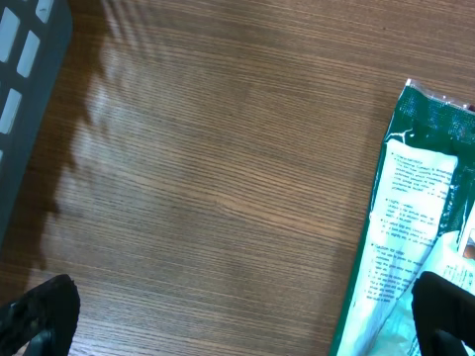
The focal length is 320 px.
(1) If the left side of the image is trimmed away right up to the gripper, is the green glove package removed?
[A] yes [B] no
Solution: B
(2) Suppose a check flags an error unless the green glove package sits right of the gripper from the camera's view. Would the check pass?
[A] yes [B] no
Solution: A
